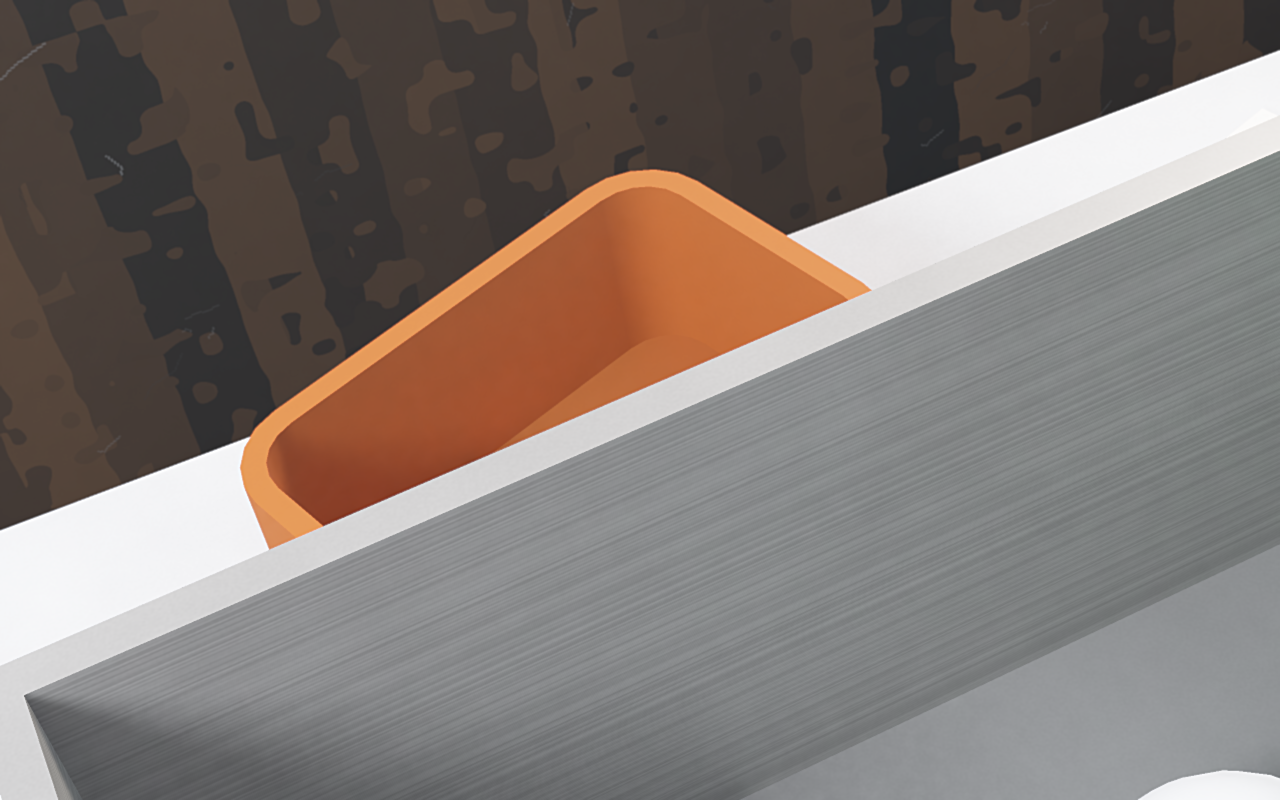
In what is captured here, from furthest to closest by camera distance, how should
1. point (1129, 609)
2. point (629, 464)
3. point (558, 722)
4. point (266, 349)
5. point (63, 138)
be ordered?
point (266, 349), point (63, 138), point (1129, 609), point (558, 722), point (629, 464)

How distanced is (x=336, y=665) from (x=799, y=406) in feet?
0.302

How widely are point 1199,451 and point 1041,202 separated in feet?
0.461

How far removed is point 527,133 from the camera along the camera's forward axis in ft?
2.671

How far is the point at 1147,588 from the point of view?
1.603ft

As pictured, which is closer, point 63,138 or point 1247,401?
point 1247,401

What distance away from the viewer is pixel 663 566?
0.415 meters

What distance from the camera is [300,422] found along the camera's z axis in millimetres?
499

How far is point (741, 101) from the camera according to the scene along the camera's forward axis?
84.1 centimetres

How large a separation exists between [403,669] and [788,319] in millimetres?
158

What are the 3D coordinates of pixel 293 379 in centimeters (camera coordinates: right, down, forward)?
(-12.8, -0.8, 85.0)

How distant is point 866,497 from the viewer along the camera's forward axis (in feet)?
1.403

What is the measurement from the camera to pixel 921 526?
1.445 ft

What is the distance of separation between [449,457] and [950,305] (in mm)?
172

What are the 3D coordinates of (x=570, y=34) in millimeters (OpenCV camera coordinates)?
(-24, -126, 793)

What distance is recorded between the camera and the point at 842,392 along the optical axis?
15.96 inches

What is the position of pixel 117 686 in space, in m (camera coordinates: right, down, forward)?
(-0.085, 0.047, 0.376)

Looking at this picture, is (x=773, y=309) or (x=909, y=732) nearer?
(x=909, y=732)

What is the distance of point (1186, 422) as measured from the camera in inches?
17.94

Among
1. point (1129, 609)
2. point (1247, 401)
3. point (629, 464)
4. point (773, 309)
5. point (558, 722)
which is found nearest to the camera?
point (629, 464)

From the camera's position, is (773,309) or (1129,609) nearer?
(1129,609)

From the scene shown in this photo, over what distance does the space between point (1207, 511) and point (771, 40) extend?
15.23 inches

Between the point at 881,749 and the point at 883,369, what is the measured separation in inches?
4.18
